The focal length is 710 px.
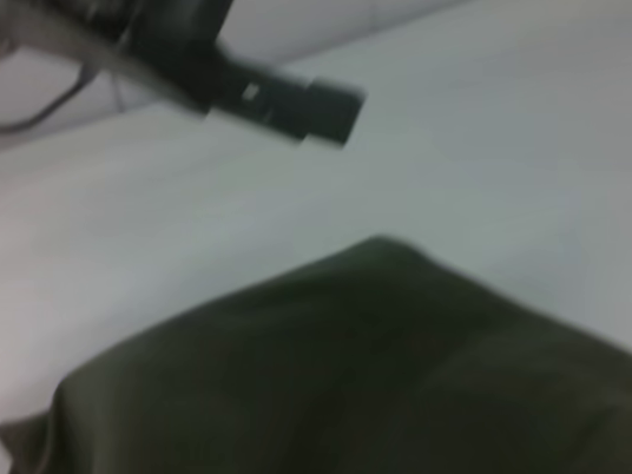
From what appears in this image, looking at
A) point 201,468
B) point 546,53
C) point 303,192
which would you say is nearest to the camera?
point 201,468

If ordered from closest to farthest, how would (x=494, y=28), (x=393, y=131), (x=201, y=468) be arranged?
(x=201, y=468), (x=393, y=131), (x=494, y=28)

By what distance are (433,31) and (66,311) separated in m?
0.688

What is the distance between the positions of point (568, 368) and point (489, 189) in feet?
0.694

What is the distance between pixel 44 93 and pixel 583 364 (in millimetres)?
687

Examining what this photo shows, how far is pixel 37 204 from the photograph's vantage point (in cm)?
62.8

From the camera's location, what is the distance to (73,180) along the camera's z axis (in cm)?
66.6

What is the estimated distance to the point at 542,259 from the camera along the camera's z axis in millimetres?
406

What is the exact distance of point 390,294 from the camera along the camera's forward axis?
38.6cm

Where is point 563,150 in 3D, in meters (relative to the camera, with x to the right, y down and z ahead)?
(0.188, -0.066, 0.542)

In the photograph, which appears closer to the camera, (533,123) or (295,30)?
(533,123)

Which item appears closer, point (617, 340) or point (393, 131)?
point (617, 340)

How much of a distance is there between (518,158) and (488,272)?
17.0 centimetres

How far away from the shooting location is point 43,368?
393 millimetres

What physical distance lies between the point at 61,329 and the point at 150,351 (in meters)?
0.080

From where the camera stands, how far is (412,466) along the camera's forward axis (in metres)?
0.275

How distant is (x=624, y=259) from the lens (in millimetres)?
392

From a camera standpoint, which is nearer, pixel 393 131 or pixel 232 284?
pixel 232 284

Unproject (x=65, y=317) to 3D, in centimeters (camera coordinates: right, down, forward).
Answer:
(-15.2, 4.9, 44.0)

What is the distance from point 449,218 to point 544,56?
39.3cm

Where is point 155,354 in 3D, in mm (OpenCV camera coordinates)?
(-83, 61, 374)

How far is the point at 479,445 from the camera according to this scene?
0.279 metres

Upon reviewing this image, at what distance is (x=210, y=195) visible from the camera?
1.911ft
